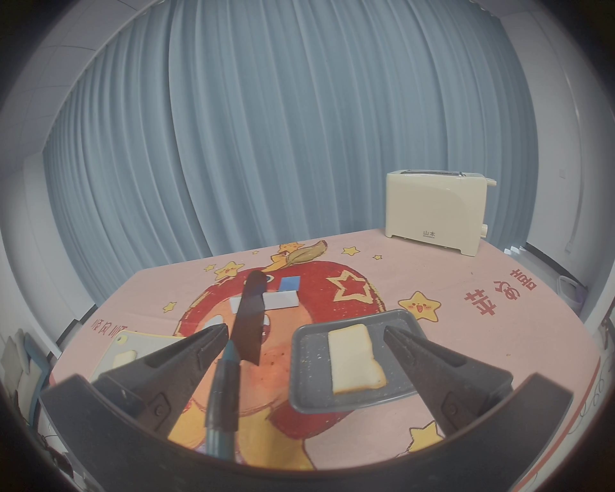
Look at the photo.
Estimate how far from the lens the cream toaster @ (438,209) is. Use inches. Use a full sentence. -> Looking through the camera, the cream toaster @ (438,209) is about 11.3 inches away.
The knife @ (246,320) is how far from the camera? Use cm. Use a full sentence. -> The z-distance from the camera to the knife @ (246,320) is 18.6 centimetres.
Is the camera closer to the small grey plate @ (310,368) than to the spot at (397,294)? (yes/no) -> yes
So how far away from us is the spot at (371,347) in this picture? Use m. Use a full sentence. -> The spot at (371,347) sits 0.158 metres from the camera.
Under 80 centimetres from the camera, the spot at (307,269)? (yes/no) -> yes
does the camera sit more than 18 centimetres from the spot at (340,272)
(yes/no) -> yes
